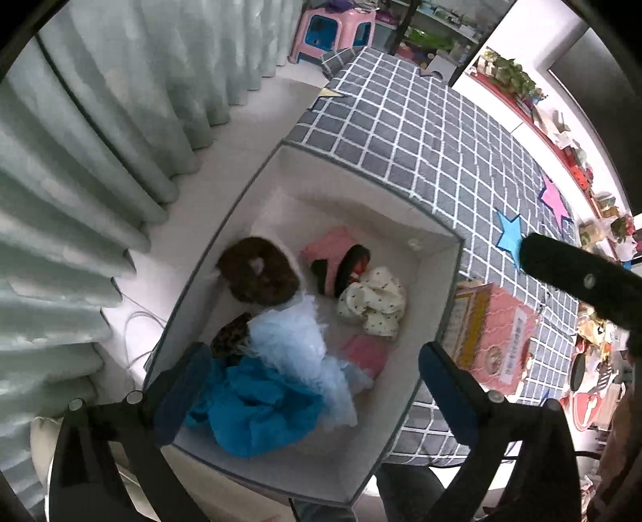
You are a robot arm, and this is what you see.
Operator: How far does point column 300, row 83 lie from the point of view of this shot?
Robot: Depth: 1023 millimeters.
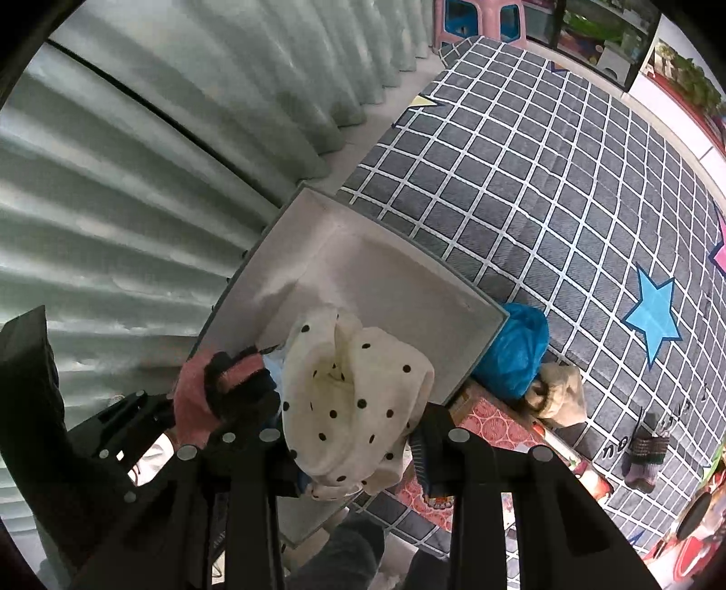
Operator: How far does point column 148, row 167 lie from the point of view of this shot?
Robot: Depth: 437 millimeters.
